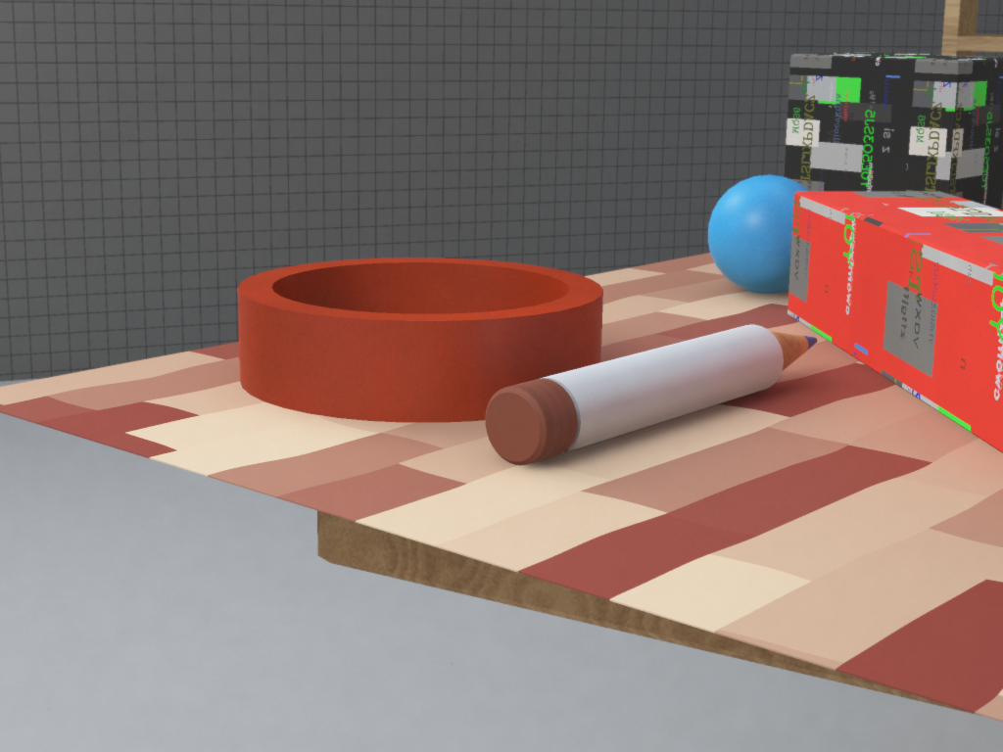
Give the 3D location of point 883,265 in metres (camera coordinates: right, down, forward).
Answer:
(0.100, -0.029, 0.425)

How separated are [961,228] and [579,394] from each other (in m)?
0.135

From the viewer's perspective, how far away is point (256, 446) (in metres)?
0.353

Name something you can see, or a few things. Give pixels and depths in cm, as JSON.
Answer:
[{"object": "ball", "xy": [755, 233], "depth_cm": 52.7}]

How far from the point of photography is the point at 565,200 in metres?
3.409

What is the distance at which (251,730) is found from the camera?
160.9 cm

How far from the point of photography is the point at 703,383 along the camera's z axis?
37.7 cm

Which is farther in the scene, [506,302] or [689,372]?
[506,302]

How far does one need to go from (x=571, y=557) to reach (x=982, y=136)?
41.4cm

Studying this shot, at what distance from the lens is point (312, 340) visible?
14.80 inches

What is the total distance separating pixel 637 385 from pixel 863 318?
10.9cm

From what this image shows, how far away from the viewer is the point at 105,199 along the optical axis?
3.041m

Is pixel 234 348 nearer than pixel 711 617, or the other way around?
pixel 711 617

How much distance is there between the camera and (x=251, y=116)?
3113 millimetres

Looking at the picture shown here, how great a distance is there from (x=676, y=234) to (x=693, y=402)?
125.45 inches

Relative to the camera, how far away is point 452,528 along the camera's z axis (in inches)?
11.80

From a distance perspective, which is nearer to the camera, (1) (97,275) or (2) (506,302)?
(2) (506,302)

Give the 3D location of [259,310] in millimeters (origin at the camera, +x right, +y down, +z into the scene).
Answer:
(-58, -16, 388)
